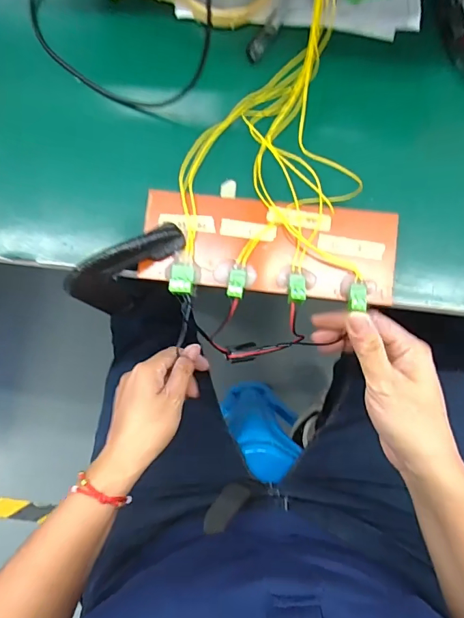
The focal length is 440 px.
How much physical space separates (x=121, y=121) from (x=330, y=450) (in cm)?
44.2

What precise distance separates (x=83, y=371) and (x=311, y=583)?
2.770 feet

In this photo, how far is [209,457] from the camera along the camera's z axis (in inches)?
20.79

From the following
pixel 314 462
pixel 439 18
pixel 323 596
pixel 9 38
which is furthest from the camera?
pixel 314 462

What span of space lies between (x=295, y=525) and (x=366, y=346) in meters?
0.197

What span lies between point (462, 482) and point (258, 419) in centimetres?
46.4

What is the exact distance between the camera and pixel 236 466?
21.62 inches

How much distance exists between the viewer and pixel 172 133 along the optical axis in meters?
0.492

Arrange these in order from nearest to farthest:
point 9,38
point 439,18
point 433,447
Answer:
point 433,447
point 439,18
point 9,38

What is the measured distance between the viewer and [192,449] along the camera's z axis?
51.6 centimetres

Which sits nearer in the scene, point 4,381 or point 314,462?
point 314,462

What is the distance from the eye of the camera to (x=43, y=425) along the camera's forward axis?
1.030 m

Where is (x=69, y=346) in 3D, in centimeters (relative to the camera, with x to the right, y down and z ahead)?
(-38.1, 8.7, 102.0)

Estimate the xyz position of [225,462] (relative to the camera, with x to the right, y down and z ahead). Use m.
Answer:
(-0.008, 0.191, 0.541)

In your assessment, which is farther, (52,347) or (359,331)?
(52,347)

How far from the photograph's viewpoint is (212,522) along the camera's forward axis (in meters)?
0.369

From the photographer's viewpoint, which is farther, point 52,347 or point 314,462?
point 52,347

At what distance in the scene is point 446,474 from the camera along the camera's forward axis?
31.4 cm

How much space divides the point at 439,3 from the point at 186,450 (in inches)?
19.81

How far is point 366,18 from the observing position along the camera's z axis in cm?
36.9

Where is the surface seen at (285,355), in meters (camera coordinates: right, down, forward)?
(0.133, 0.116, 1.081)

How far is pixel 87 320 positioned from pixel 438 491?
0.844m

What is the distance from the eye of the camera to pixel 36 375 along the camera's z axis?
104.9 cm
